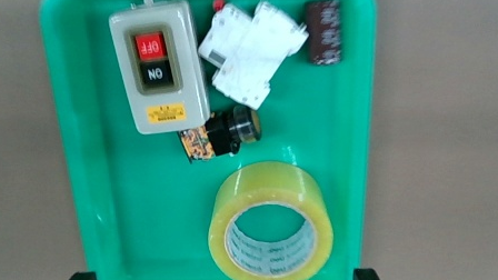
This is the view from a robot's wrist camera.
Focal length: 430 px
[INFO] the tape located at (271, 225) lateral offset from jaws: Right: 2.7 cm
[INFO] the tape located at (271, 225) ahead of fingertips along the gripper's axis: 26.4 cm
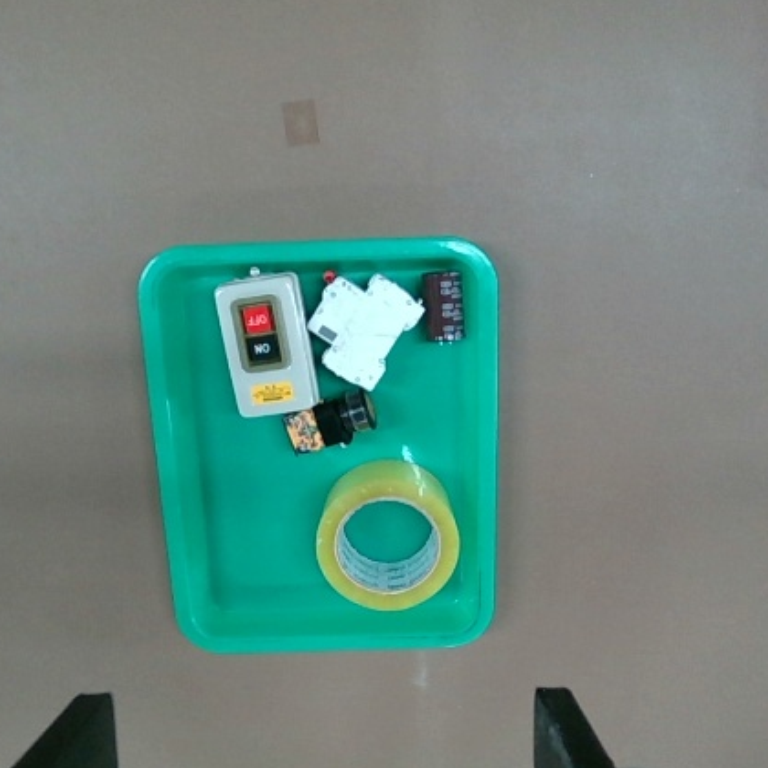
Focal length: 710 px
[INFO] the tape lateral offset from jaws: Right: 2.4 cm
[INFO] the green tray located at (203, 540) ahead of fingertips along the gripper's axis: 42.4 cm
